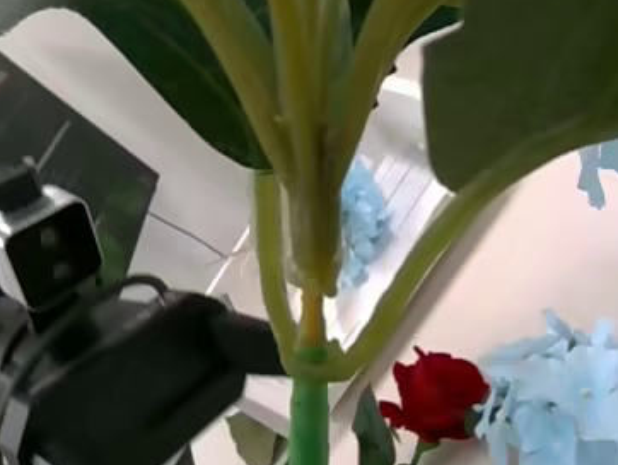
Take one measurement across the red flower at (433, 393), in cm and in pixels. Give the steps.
Actual size ≈ 6.6 cm
Edges: (416, 432), (451, 356)
Size in the image = √((451 − 416)² + (432 − 356)²) = 84 px
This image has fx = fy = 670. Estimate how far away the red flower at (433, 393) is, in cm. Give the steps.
Distance from the camera = focal length × actual size ÷ size in the image = 670 × 6.6 ÷ 84 = 52.6 cm
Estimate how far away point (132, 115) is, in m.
2.167
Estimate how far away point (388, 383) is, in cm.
65.8
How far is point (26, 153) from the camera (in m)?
1.777
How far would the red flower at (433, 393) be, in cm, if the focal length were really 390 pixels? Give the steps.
Distance from the camera = focal length × actual size ÷ size in the image = 390 × 6.6 ÷ 84 = 30.6 cm
